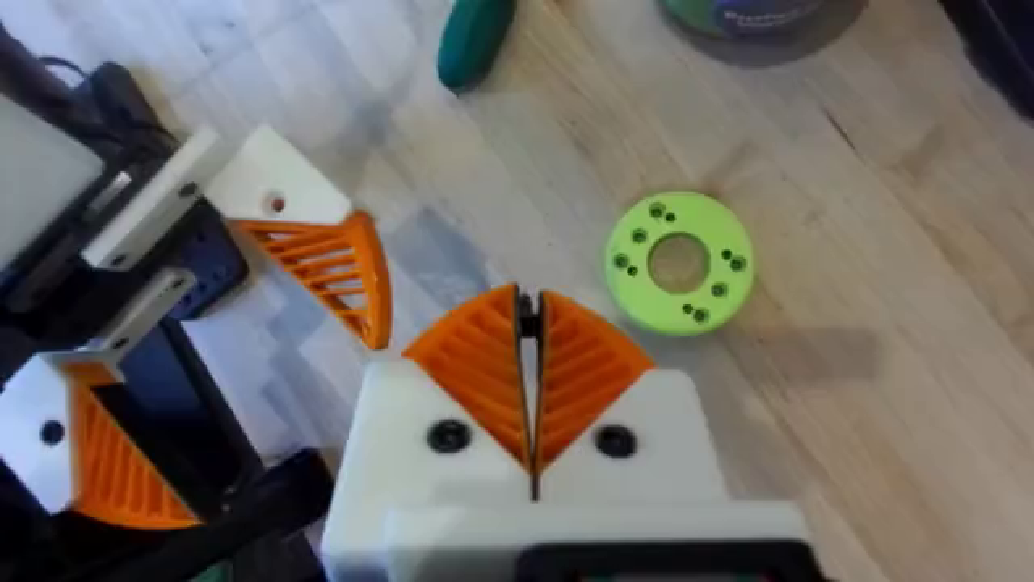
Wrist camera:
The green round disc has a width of 8.9 centimetres.
